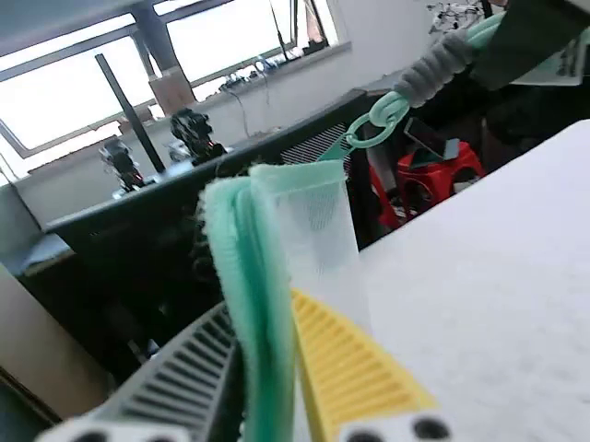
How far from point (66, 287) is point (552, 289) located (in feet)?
4.648

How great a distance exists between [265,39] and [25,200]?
4.277 ft

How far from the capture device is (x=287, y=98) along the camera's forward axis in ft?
6.843

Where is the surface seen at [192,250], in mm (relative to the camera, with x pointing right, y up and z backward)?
(-146, -41, -588)

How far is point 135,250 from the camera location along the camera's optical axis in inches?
21.90

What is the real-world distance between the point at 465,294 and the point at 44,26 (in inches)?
72.80

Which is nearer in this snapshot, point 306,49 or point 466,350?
point 466,350

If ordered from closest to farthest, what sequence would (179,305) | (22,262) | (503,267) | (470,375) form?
1. (470,375)
2. (503,267)
3. (179,305)
4. (22,262)

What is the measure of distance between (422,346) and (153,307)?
425mm

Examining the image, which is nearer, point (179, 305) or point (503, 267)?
point (503, 267)

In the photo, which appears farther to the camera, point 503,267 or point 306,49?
point 306,49

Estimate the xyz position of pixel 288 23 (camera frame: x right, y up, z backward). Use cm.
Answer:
(-3.6, 98.2, -206.5)

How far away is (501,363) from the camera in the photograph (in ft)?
1.053

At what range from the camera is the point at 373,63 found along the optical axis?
2.217 metres

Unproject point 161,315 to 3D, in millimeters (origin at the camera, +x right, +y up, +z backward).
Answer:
(-208, -146, -649)

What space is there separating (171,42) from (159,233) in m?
1.613

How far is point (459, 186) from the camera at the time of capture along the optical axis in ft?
5.321

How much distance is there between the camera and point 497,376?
312 millimetres

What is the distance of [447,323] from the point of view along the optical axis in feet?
1.259

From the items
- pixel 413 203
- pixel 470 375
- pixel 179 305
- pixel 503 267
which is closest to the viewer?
pixel 470 375

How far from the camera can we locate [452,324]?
0.380 metres

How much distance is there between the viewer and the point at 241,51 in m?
2.019

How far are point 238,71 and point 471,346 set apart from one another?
1.900m
